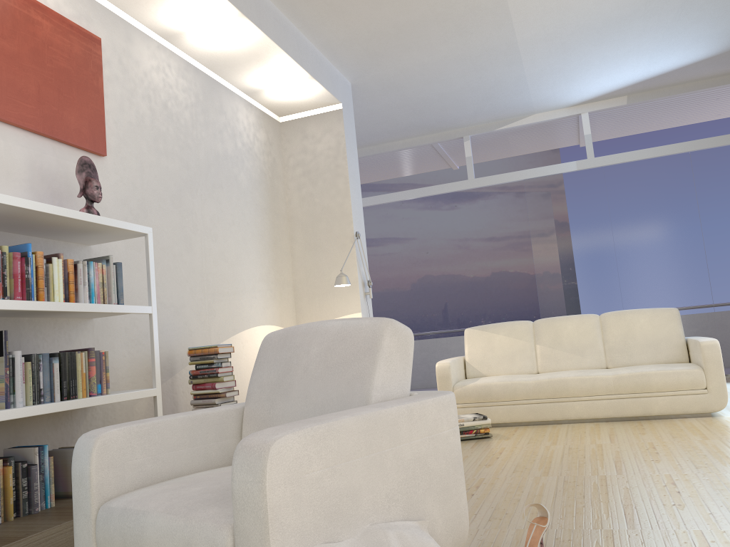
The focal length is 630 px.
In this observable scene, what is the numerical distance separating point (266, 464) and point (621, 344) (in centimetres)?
467

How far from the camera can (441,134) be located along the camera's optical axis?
875 cm

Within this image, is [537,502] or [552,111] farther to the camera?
[552,111]

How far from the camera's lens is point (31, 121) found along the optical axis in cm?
349

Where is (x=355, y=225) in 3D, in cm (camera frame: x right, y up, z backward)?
(-10, 48, -637)

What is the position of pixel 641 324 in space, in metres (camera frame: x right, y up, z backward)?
(2.37, -0.44, -5.42)

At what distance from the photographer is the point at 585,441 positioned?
416 centimetres

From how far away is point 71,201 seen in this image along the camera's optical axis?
3750 mm

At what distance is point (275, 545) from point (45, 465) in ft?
6.39

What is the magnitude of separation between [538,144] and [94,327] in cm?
741

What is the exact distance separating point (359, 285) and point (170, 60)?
8.73 ft

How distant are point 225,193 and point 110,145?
1389mm

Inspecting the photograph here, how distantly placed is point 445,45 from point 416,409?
505 cm

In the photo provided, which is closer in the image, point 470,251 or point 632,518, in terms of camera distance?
point 632,518

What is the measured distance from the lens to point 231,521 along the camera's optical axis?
4.99 ft

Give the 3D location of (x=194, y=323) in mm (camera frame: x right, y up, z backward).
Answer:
(-1284, -374, -4773)

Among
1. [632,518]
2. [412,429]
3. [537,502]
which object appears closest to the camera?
[412,429]

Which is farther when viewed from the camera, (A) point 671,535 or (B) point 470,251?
(B) point 470,251

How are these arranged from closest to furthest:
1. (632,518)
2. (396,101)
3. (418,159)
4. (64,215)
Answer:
1. (632,518)
2. (64,215)
3. (396,101)
4. (418,159)

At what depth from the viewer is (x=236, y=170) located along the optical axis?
5.66 metres

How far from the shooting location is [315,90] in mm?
6071

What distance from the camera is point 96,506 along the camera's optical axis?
189 cm

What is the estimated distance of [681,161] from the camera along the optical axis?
25.4 feet
